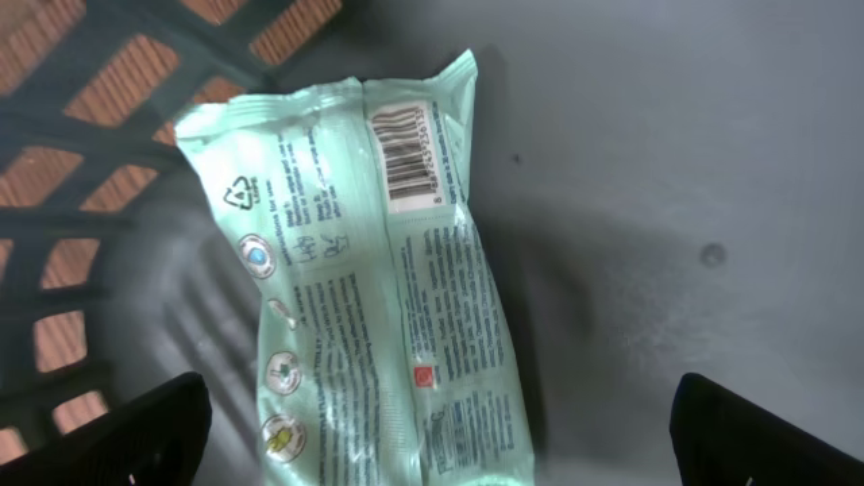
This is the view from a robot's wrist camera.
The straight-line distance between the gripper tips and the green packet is 6.4 centimetres.
